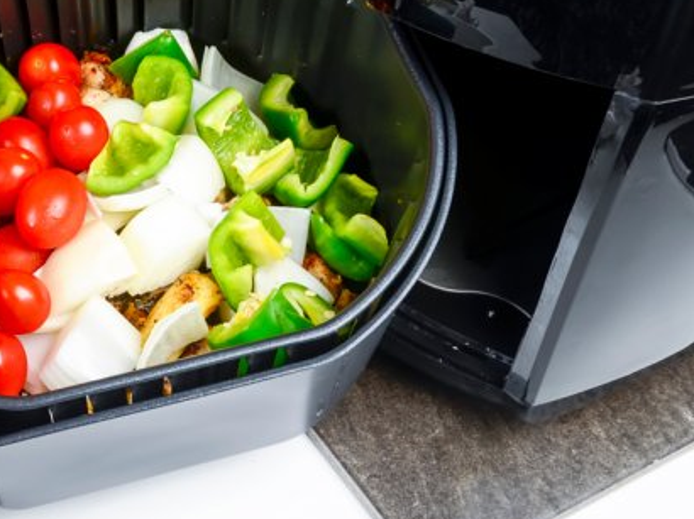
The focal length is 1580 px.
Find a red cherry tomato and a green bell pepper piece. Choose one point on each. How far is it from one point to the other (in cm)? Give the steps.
Red cherry tomato: pixel (51, 208), depth ≈ 58.0 cm
Green bell pepper piece: pixel (271, 316), depth ≈ 54.6 cm
Gap in the image plane ≈ 8.6 cm
Depth gap = 58.0 - 54.6 = 3.4 cm
Distance = √(gap in the image plane² + depth gap²) = √(8.6² + 3.4²) = 9.2 cm
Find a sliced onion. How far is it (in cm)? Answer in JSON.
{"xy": [85, 269], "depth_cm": 58.2}
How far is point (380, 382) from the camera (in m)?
0.63
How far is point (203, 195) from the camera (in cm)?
61.7
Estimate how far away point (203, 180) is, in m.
0.62
